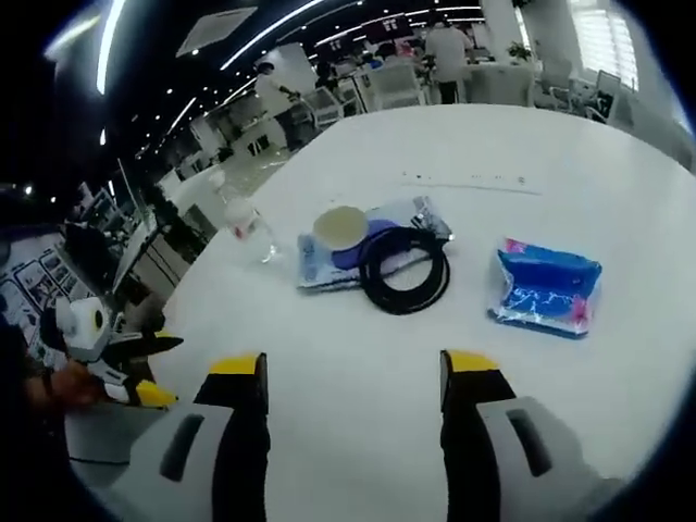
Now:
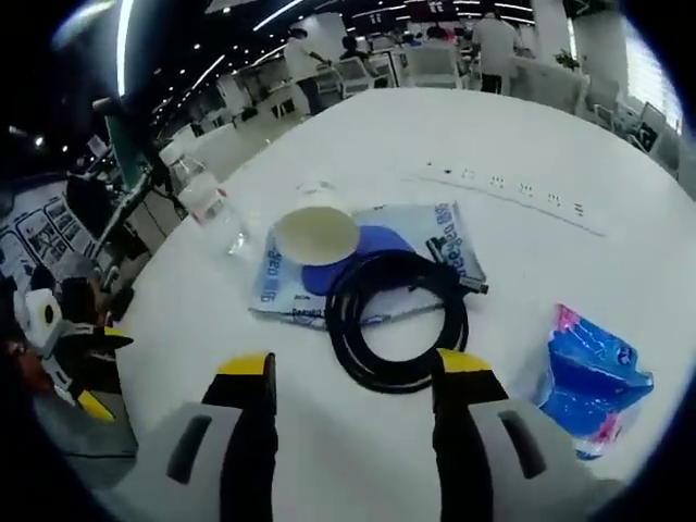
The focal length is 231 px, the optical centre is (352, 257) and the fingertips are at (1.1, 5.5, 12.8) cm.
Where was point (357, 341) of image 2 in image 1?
[381, 286]
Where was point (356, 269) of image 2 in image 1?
[370, 244]
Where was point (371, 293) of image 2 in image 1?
[383, 257]
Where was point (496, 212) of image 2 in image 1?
[456, 196]
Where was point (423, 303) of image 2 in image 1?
[417, 257]
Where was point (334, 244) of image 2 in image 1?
[353, 233]
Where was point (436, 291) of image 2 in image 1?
[424, 248]
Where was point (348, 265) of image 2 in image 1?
[364, 244]
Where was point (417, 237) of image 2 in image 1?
[404, 219]
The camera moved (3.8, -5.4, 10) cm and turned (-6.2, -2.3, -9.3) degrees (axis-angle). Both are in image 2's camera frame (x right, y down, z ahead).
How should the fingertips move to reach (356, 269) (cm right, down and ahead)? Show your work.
Same point in image 1: (370, 244)
Lens distortion: small
Corrected for the turn = (370, 244) rotated by (6.2, 2.3, 9.3) degrees = (384, 223)
Parallax in y = 223 - 269 = -46 px
Pixels from centre = 223 - 257 = -34 px
Depth = (focal length · move down - pixels from centre · move ahead) / parallax = (231 · (-5.4) - (-34) · 10) / (-46) = (-1247.4 - (-340)) / (-46) = -907.4 / (-46) = 19.7 cm
Right of the camera = (x - centre x) · depth / focal length = (356 - 352) · 19.7 / 231 = 0.3 cm
Down from the camera = (y - centre y) · depth / focal length = (269 - 257) · 19.7 / 231 = 1.0 cm
From the fingertips = (right, down, depth) - fingertips = (0.3, 1.0, 19.7) - (1.1, 5.5, 12.8) = (-0.8, -4.5, 6.9) cm
Between the fingers? no
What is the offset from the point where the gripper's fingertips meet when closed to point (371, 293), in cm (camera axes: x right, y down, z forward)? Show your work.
Same point in image 1: (383, 257)
Lens distortion: small
Corrected for the turn = (383, 257) rotated by (6.2, 2.3, 9.3) degrees = (394, 238)
Parallax in y = 238 - 293 = -55 px
Pixels from centre = 238 - 257 = -19 px
Depth = (focal length · move down - pixels from centre · move ahead) / parallax = (231 · (-5.4) - (-19) · 10) / (-55) = (-1247.4 - (-190)) / (-55) = -1057.4 / (-55) = 19.2 cm
Right of the camera = (x - centre x) · depth / focal length = (371 - 352) · 19.2 / 231 = 1.6 cm
Down from the camera = (y - centre y) · depth / focal length = (293 - 257) · 19.2 / 231 = 3.0 cm
From the fingertips = (right, down, depth) - fingertips = (1.6, 3.0, 19.2) - (1.1, 5.5, 12.8) = (0.5, -2.5, 6.4) cm
Between the fingers? no
